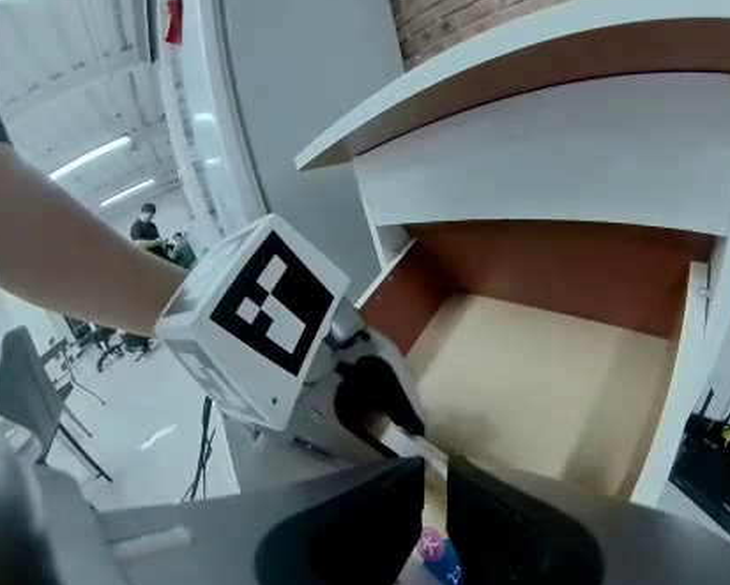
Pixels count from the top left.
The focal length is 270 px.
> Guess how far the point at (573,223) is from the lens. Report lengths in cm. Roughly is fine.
16 cm
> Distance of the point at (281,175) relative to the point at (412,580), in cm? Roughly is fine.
70 cm
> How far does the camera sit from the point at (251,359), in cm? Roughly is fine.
12 cm
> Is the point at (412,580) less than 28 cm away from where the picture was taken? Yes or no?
yes
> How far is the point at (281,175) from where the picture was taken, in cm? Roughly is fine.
61 cm
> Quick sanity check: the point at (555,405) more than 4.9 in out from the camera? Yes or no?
yes
